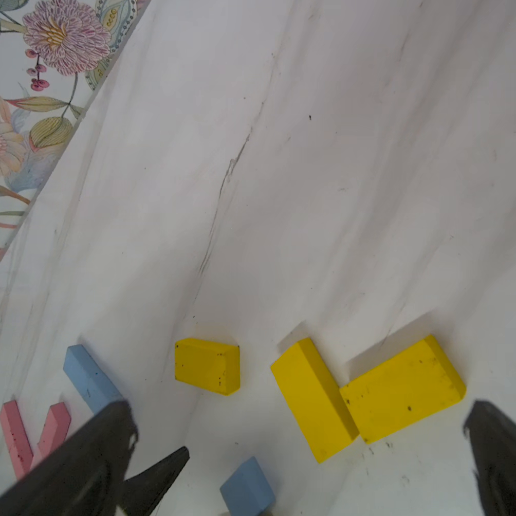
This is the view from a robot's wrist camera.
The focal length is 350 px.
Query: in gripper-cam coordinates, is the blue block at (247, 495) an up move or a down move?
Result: Move down in the image.
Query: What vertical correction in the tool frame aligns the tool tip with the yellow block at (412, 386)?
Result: It's 5.9 centimetres down in the gripper's frame.
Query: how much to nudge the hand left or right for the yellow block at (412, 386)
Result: 5.9 centimetres to the right, approximately.
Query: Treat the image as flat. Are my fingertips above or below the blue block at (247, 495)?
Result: In the image, the fingertips are above the blue block at (247, 495).
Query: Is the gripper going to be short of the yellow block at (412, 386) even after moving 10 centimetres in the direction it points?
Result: nope
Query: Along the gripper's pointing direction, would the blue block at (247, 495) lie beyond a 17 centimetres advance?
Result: nope
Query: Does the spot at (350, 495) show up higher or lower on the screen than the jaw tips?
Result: The spot at (350, 495) is lower in the shot.
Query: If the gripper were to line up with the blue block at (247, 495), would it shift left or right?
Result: That's left.
